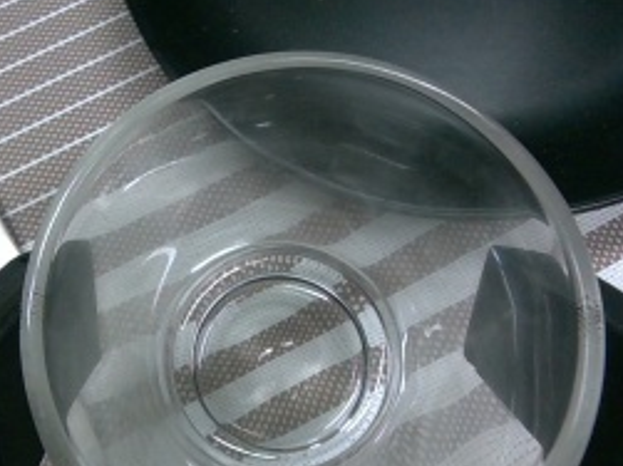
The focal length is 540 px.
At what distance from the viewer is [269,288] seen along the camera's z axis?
0.448 ft

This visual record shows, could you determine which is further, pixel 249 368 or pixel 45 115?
pixel 45 115

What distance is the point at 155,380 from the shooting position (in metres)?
0.123

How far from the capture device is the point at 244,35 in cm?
17.8

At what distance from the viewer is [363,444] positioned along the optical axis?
12.1cm

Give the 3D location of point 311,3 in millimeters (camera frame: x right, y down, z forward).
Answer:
(-1, -77, 186)

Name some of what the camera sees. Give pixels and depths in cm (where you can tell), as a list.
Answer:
- black plate (505, 60): 18.3 cm
- glass (311, 320)

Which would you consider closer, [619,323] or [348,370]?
[619,323]

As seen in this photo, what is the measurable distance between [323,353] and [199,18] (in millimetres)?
114

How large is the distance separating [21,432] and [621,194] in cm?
15.0

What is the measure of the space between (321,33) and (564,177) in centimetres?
8.7

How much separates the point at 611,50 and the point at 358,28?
7.8 cm

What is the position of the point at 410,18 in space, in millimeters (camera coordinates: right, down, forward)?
(32, -71, 186)

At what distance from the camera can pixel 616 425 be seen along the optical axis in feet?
0.242

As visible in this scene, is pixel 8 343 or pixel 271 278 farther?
pixel 271 278

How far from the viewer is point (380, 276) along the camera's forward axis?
0.417 ft

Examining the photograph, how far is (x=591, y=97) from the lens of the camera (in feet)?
0.578

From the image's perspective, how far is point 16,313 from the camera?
68 millimetres
